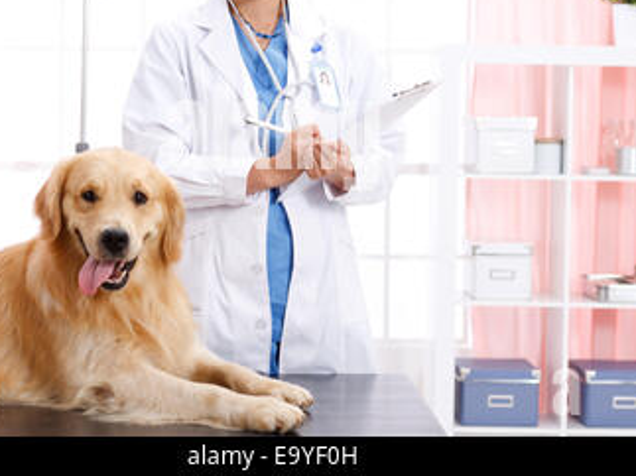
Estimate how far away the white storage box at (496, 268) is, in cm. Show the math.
Edge pixels: (467, 271), (532, 271)
Real span: about 27.1 cm
Apparent span = 532 - 467 = 65 px
Focal length: about 990 px
Distance = focal length * real span / apparent span = 990 * 27.1 / 65 = 412.8 cm
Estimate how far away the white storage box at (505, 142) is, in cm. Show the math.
Edge pixels: (468, 144), (534, 144)
Real span: about 27.6 cm
Apparent span = 534 - 468 = 66 px
Distance = focal length * real span / apparent span = 990 * 27.6 / 66 = 414.0 cm
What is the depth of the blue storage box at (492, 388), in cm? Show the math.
Edge pixels: (454, 392), (539, 392)
Real span: about 35.1 cm
Apparent span = 539 - 454 = 85 px
Distance = focal length * real span / apparent span = 990 * 35.1 / 85 = 408.8 cm
